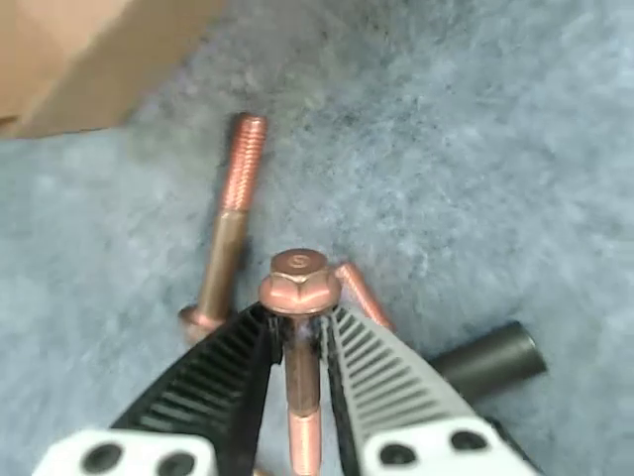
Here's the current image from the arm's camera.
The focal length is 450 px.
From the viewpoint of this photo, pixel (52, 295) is 0.16 meters away.
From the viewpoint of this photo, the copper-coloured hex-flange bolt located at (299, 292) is 0.11 meters away.
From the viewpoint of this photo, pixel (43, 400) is 0.17 meters away.
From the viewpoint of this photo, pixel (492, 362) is 0.14 meters away.
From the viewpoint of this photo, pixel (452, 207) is 0.13 meters away.
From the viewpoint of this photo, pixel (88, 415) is 0.17 meters away.
